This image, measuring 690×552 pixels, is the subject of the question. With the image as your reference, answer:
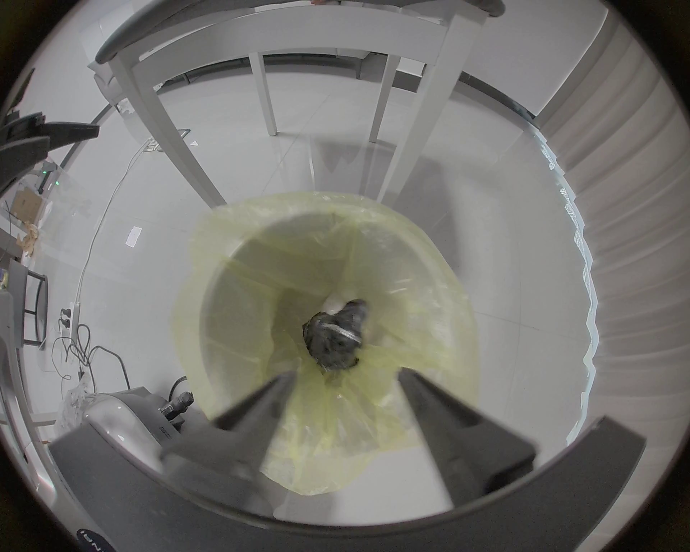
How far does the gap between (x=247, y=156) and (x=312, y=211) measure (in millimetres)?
522

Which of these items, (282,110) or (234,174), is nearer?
(234,174)

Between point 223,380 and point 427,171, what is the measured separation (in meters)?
0.677

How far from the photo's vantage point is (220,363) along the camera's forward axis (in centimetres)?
13.7

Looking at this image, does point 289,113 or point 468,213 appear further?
point 289,113

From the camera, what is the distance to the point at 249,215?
0.521 feet

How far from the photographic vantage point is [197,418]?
0.956ft

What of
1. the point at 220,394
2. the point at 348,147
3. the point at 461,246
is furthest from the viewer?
the point at 348,147

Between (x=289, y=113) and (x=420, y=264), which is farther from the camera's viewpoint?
(x=289, y=113)

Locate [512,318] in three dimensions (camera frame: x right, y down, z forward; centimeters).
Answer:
(47.4, 11.9, 40.7)

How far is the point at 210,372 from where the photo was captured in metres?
0.126

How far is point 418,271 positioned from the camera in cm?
16.7

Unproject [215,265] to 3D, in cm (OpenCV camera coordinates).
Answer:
(-11.8, -1.0, 14.9)

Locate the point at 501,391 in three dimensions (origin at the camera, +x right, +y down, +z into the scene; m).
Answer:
(0.421, 0.307, 0.354)

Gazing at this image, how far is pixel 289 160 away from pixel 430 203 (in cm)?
42.7

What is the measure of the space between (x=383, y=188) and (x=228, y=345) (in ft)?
0.949

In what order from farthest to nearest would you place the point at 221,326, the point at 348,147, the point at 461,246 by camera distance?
the point at 348,147, the point at 461,246, the point at 221,326

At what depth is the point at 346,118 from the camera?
0.558m

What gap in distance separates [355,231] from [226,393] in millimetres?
189

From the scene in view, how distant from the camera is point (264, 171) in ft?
1.537

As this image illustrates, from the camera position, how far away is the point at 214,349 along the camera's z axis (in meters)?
0.138

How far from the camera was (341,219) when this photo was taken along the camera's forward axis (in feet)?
0.567

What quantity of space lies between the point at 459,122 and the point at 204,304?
1125mm
